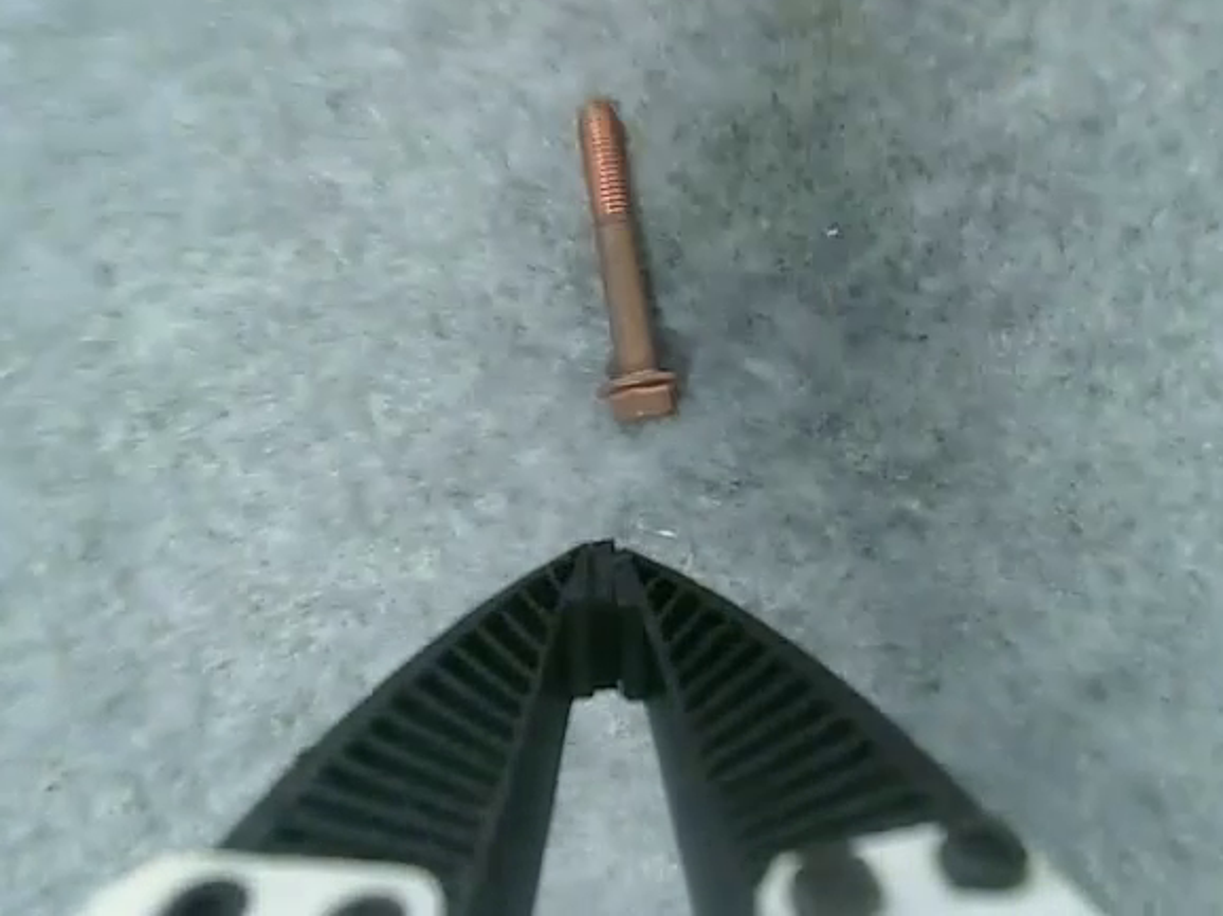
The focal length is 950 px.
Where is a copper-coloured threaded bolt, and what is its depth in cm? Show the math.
Pixel: (625, 259)
Edges: (611, 100), (643, 420)
Span in the image = √((643 − 611)² + (420 − 100)²) = 322 px
Real span ≈ 7.7 cm
Depth = focal length × real span ÷ span in the image = 950 × 7.7 ÷ 322 = 22.7 cm
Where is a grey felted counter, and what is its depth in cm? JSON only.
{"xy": [1059, 216], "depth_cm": 22.0}
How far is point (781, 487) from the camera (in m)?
0.223
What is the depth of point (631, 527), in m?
0.225
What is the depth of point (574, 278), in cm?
22.8
